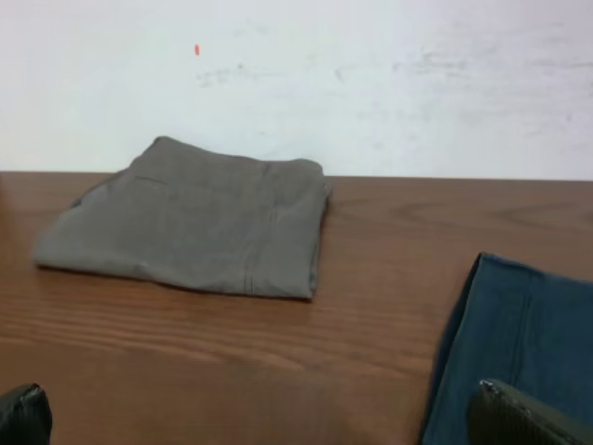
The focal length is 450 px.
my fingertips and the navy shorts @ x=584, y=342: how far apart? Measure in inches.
12.6in

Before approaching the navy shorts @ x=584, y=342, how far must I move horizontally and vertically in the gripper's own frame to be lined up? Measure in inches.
9.1in right, 5.0in down

